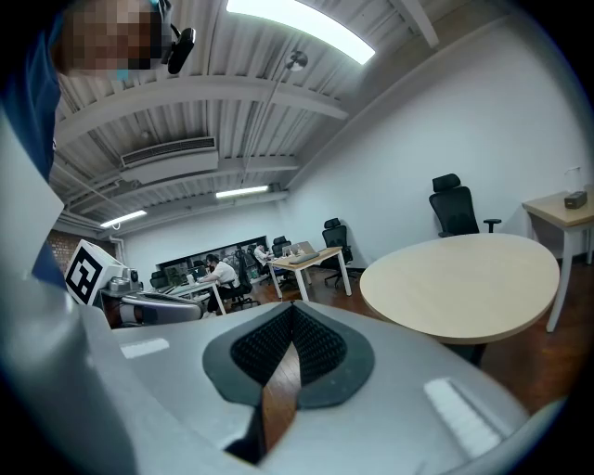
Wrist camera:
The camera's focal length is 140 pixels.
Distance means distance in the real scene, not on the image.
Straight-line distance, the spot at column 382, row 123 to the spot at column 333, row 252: 1.83 metres.
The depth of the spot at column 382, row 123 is 1.35 metres.
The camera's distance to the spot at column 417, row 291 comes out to 0.40 metres.
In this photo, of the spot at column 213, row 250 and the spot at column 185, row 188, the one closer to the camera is the spot at column 185, row 188.
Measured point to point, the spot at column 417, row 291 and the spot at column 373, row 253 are 1.85 metres apart.
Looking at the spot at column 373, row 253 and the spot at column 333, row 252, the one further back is the spot at column 373, row 253.
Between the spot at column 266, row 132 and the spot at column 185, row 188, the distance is 2.25 metres.
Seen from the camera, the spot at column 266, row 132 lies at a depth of 1.90 metres.
